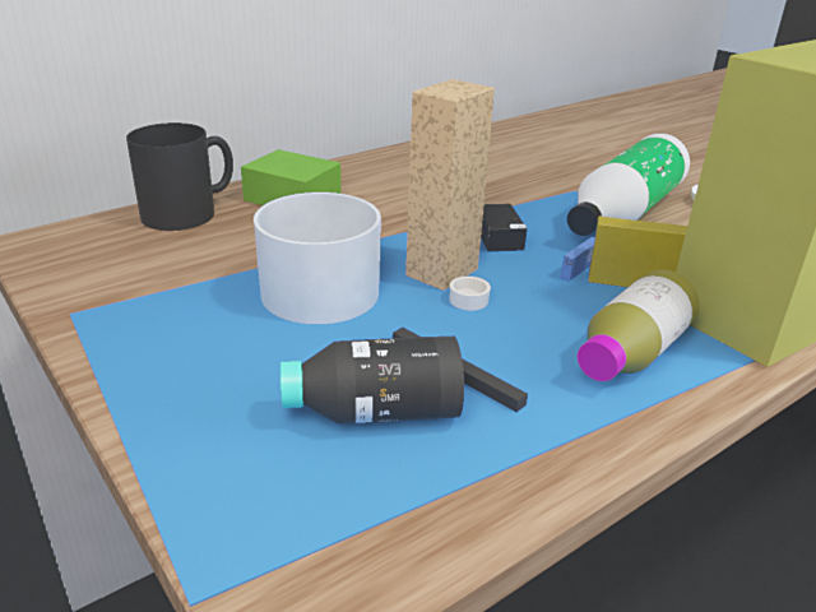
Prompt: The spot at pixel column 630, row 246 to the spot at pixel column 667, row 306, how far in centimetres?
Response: 11.2 centimetres

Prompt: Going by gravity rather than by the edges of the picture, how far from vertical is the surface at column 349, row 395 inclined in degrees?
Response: 18 deg

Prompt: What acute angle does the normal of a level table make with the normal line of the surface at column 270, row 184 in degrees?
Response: 90 deg

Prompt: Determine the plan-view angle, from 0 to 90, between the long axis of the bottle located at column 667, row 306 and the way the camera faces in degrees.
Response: 39 deg

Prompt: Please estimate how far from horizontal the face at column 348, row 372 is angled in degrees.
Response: 41 deg

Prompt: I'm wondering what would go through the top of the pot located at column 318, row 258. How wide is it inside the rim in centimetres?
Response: 9.8 centimetres

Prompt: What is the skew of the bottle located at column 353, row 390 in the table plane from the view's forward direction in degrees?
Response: 81 deg

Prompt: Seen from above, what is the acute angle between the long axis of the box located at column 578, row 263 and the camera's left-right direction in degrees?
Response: 50 deg

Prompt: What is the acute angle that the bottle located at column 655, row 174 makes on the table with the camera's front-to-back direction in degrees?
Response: 35 deg

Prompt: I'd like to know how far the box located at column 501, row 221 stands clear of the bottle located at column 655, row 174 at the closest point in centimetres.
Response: 3.9 centimetres

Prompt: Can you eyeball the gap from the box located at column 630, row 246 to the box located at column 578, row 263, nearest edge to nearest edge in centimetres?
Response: 0.5 centimetres

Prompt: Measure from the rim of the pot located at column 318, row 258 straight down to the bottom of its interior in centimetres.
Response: 6.4 centimetres

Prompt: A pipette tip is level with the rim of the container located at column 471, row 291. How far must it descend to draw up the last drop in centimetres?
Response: 1.1 centimetres

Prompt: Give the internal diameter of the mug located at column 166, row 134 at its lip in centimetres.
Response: 7.6 centimetres

